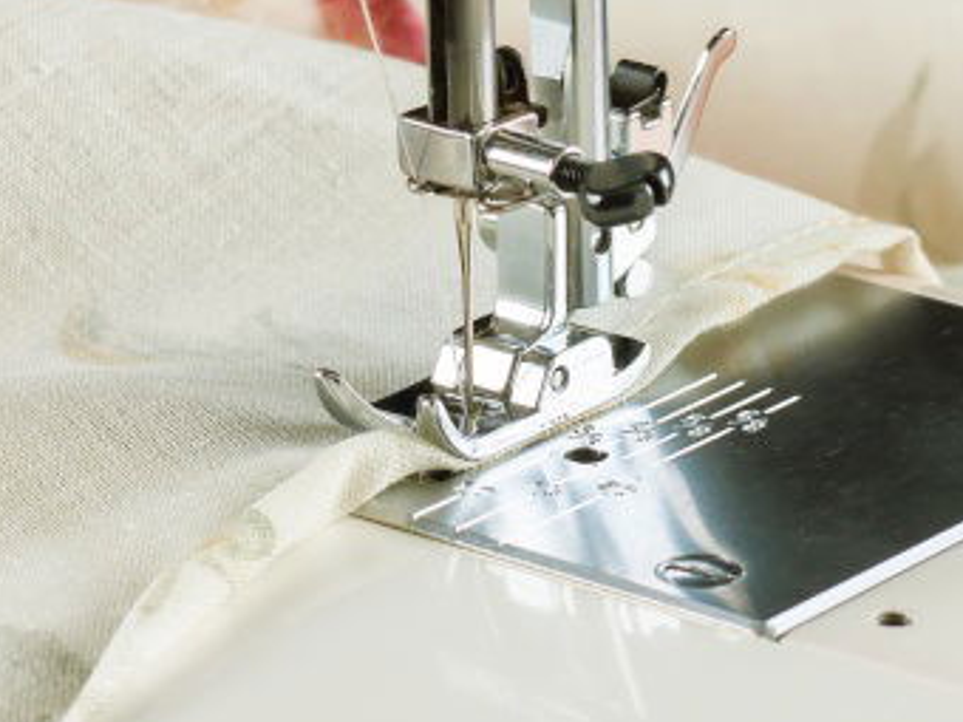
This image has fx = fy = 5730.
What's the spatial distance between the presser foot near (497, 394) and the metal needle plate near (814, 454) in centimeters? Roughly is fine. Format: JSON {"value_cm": 3}
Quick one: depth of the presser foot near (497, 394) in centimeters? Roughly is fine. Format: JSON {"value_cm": 51}
